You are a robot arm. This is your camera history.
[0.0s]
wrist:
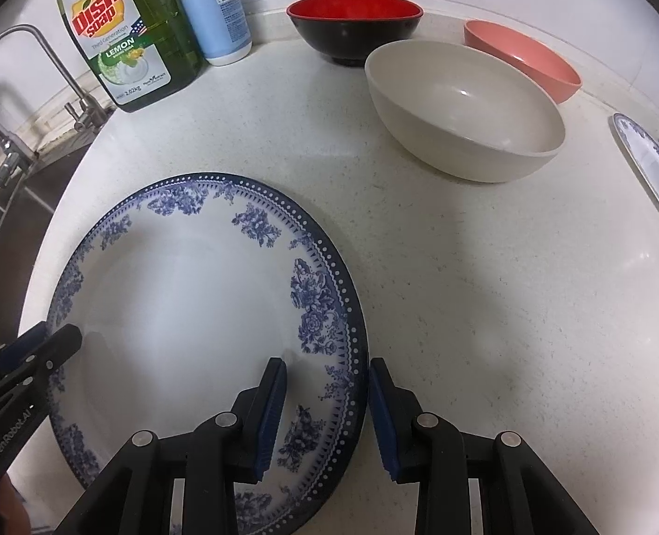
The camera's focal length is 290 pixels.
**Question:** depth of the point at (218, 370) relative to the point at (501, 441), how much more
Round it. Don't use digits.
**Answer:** two inches

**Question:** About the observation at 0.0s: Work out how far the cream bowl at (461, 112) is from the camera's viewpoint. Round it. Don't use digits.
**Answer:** seven inches

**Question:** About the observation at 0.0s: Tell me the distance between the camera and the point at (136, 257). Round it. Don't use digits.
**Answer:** six inches

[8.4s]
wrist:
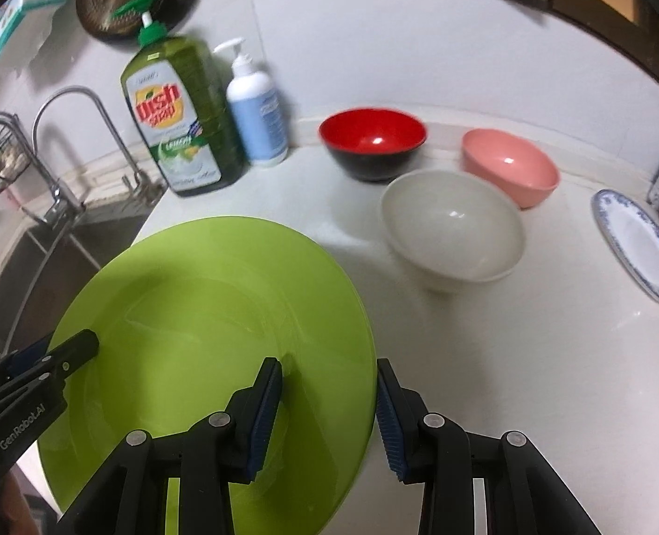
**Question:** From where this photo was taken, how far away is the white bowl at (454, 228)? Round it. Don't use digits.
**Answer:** ten inches

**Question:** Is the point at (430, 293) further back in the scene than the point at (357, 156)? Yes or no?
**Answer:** no

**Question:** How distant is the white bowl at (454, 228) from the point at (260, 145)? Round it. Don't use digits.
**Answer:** ten inches

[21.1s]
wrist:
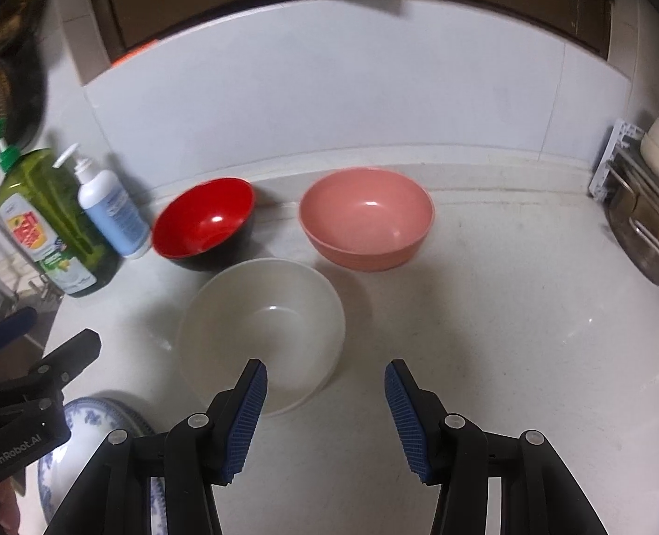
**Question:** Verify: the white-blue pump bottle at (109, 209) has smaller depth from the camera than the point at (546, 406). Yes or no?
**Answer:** no

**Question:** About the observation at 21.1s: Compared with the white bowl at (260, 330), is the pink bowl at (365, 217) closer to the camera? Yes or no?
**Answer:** no

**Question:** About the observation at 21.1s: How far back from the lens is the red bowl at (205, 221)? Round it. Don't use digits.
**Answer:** twelve inches

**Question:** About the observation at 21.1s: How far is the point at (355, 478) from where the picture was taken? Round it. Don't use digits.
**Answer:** six inches

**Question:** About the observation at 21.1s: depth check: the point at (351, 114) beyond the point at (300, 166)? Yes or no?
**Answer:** no

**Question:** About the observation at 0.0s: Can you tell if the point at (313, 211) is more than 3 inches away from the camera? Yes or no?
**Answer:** yes

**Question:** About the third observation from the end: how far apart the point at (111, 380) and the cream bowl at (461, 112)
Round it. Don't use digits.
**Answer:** eleven inches

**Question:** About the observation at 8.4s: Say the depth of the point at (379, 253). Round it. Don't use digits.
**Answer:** ten inches

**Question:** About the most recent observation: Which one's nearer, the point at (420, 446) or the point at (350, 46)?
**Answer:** the point at (420, 446)

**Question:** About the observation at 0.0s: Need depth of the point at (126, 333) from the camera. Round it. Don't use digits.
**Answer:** five inches

